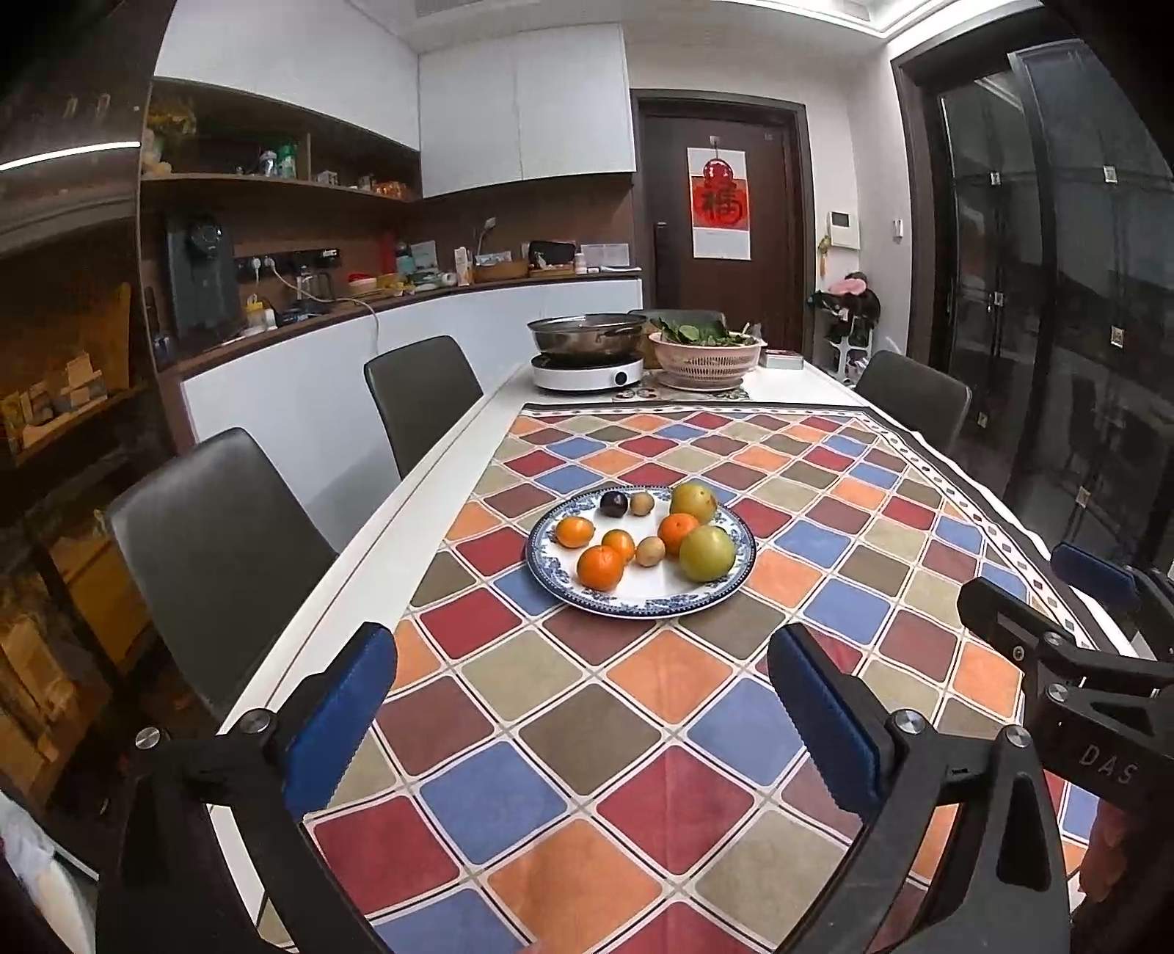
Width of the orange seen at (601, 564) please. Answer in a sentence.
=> The breadth of the orange seen at (601, 564) is about 3.9 cm.
